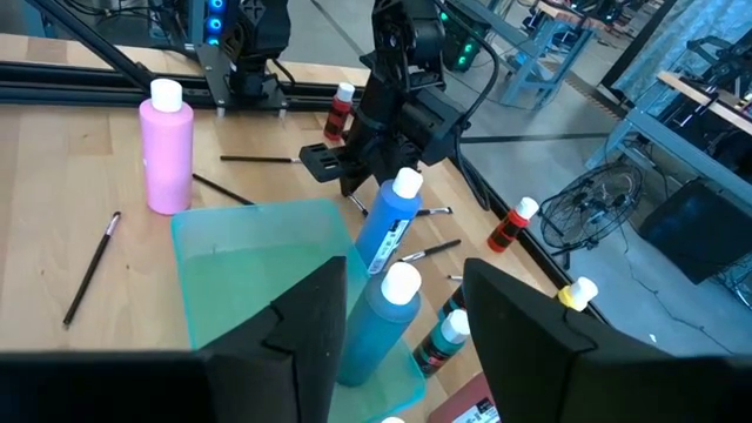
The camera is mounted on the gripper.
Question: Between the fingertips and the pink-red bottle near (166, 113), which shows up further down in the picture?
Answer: In the picture, the fingertips appear further down.

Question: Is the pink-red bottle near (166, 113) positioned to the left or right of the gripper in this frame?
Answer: Left.

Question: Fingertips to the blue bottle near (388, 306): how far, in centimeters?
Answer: Distance is 20.5 centimeters.

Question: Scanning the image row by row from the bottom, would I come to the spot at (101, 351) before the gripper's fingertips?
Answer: Yes.

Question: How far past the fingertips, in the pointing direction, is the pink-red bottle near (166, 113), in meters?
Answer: 0.294 meters more.

